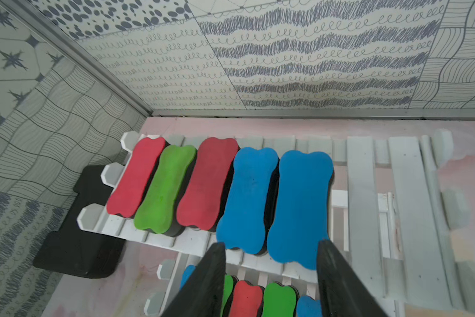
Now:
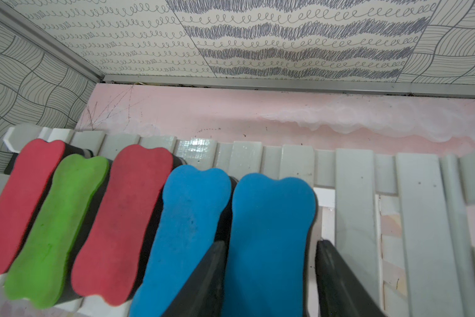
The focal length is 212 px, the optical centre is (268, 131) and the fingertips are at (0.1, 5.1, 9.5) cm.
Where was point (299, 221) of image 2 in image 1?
[322, 177]
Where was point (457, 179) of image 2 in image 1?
[430, 151]
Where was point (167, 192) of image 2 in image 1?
[236, 163]
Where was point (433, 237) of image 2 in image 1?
[414, 187]
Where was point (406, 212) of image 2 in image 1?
[396, 173]
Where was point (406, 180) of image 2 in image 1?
[396, 153]
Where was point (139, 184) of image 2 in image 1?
[217, 160]
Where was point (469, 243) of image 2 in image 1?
[438, 189]
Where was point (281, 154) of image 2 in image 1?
[308, 144]
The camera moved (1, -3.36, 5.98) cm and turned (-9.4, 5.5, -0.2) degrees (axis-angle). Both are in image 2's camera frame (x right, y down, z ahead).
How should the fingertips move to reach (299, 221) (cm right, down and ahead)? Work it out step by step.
Match in image 1: (322, 177)
Lens distortion: small
With the camera's turn undone = (322, 177) rotated by (9.4, -5.5, 0.2) degrees = (300, 141)
Parallax in y = 141 − 221 = -80 px
Pixels from centre = 141 − 131 = 10 px
Depth = (focal length × move down − pixels from centre × move ahead) / parallax = (212 × (-3.36) − 10 × 5.98) / (-80) = (-712.32 − 59.8) / (-80) = -772.12 / (-80) = 9.7 cm
Right of the camera ≈ 1.4 cm
Down from the camera ≈ 3.8 cm
From the fingertips = (right, down, depth) − fingertips = (1.4, 3.8, 9.7) − (0.1, 5.1, 9.5) = (1.3, -1.3, 0.2) cm
Between the fingers? maybe
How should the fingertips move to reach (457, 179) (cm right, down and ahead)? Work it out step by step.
Match in image 1: (430, 151)
Lens distortion: small
With the camera's turn undone = (430, 151) rotated by (9.4, -5.5, 0.2) degrees = (400, 116)
Parallax in y = 116 − 179 = -63 px
Pixels from centre = 116 − 131 = -15 px
Depth = (focal length × move down − pixels from centre × move ahead) / parallax = (212 × (-3.36) − (-15) × 5.98) / (-63) = (-712.32 − (-89.7)) / (-63) = -622.62 / (-63) = 9.9 cm
Right of the camera ≈ 8.9 cm
Down from the camera ≈ 2.1 cm
From the fingertips = (right, down, depth) − fingertips = (8.9, 2.1, 9.9) − (0.1, 5.1, 9.5) = (8.8, -3.0, 0.4) cm
Between the fingers? no
